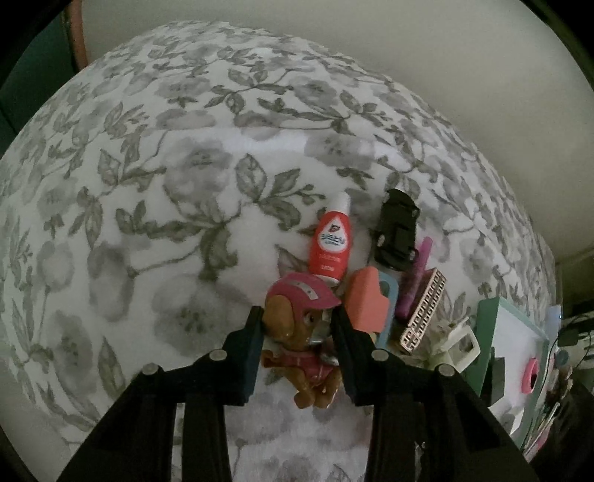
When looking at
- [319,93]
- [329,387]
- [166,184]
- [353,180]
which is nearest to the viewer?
[329,387]

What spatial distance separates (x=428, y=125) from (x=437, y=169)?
0.342ft

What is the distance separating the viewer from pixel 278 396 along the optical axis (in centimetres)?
13.4

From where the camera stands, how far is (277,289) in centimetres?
11.5

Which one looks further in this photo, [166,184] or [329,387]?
[166,184]

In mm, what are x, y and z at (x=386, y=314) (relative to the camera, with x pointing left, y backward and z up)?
(-64, -149, -43)

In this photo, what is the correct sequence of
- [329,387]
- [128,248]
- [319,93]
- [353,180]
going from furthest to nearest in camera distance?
[319,93]
[353,180]
[128,248]
[329,387]

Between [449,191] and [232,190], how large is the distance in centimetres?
24.1

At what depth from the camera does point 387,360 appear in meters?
0.073

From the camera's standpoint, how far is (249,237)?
0.531 feet

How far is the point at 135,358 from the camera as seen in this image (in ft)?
0.386

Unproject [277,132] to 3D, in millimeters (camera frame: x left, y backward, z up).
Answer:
(17, -182, 109)

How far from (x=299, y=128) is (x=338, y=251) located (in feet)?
0.454

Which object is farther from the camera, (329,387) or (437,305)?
(437,305)

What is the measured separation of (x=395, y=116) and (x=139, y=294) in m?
0.357

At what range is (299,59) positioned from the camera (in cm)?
25.8

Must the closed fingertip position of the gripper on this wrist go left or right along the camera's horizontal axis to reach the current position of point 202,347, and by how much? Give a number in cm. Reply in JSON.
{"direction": "left", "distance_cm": 6.1}

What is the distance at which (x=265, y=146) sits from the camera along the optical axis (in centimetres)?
18.2

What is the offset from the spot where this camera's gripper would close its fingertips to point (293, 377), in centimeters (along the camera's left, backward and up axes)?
(0.1, 2.1, -3.1)

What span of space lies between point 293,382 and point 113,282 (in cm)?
14.3

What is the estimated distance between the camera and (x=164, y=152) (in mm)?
163

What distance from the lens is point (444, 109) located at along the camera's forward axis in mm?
314

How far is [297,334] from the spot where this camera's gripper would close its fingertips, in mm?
26

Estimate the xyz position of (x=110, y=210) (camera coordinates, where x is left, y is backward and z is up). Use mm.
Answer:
(155, -141, 37)

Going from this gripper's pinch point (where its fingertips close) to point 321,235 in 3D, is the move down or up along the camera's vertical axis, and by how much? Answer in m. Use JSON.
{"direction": "up", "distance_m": 0.048}

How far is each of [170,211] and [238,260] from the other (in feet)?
0.218

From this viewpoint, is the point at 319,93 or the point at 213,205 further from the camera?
the point at 319,93
